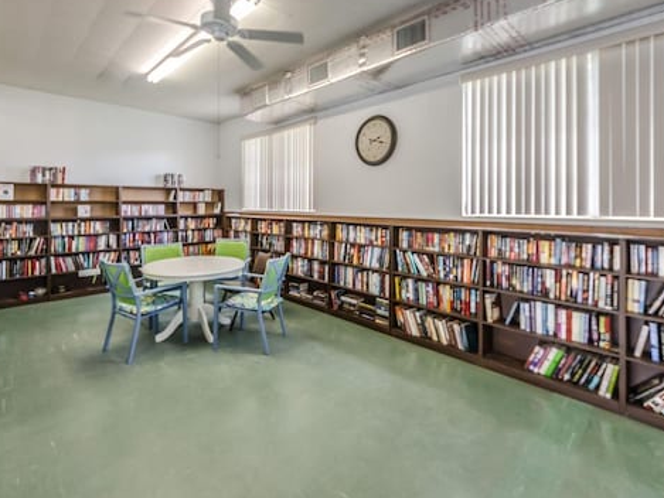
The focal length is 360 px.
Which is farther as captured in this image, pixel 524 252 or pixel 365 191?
pixel 365 191

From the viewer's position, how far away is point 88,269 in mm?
5218

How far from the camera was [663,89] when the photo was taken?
241 cm

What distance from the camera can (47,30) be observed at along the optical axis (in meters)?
3.20

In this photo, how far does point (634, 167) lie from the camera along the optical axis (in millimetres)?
2566

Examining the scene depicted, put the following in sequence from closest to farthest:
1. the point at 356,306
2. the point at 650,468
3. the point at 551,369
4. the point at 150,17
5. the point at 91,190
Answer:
the point at 650,468, the point at 150,17, the point at 551,369, the point at 356,306, the point at 91,190

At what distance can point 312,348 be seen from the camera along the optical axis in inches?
135

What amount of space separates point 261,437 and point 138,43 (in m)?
3.76

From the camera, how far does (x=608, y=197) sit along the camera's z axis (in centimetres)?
269

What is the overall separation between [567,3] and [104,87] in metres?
5.24

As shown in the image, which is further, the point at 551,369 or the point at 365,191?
the point at 365,191

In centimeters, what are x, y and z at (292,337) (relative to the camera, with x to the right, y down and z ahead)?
(-41, 89, 369)

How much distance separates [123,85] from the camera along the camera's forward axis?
15.2ft

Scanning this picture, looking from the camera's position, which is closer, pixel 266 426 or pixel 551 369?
pixel 266 426

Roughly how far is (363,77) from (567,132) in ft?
6.09

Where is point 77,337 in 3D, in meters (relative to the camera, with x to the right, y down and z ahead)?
(-2.58, 0.89, 3.60)

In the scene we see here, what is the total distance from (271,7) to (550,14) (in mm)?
2040

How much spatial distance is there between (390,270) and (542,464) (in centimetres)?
212

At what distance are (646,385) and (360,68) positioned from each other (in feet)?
10.6

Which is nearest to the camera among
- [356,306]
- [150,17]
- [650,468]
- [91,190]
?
[650,468]

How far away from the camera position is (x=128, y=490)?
174 centimetres

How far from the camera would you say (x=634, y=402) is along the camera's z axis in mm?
2485

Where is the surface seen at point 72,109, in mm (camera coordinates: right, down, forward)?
(-3868, -2087, 5162)
